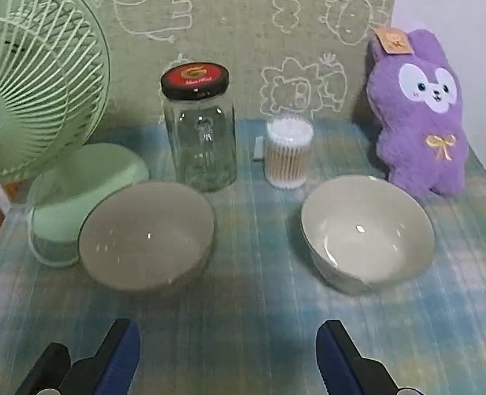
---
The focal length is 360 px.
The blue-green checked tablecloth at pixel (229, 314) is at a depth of 32.3 cm.
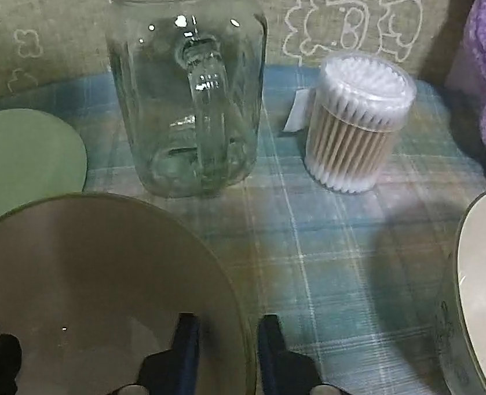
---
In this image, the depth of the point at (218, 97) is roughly 15.4 cm.
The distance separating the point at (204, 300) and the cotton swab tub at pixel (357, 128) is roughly 12.7 cm.
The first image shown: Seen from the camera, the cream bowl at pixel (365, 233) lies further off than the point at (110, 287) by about 8.4 cm.
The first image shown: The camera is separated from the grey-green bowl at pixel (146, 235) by 35.3 cm.
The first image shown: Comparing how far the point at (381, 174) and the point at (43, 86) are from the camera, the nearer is the point at (43, 86).
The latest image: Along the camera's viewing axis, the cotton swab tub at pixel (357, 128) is 19.1 cm out.
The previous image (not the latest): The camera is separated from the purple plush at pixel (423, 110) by 38.9 cm.
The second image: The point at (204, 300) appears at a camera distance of 12.3 cm.
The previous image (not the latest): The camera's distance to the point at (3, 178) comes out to 27.5 cm.
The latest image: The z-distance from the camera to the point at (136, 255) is 14.2 cm.
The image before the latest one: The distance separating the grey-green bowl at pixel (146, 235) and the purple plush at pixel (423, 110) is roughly 35.2 cm.
